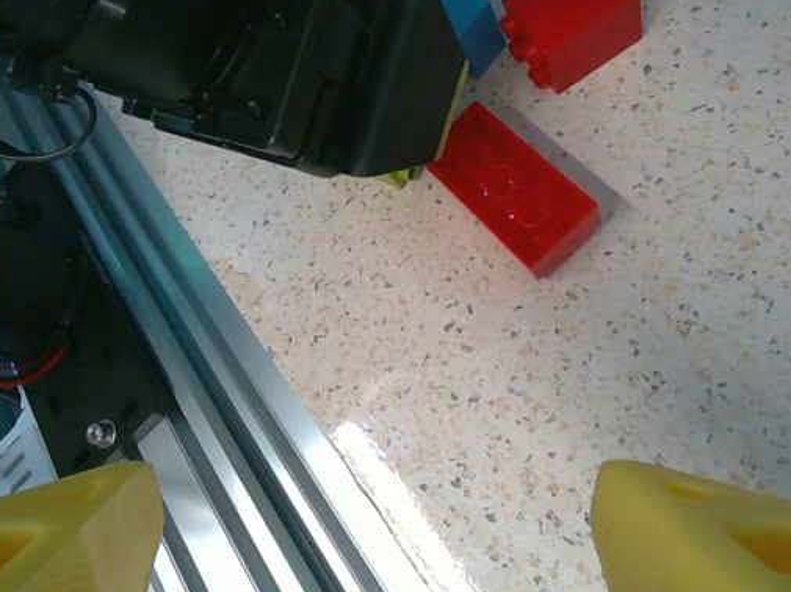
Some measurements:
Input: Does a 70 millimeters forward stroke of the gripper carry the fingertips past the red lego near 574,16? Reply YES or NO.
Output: NO
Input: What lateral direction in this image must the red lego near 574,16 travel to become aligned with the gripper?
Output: left
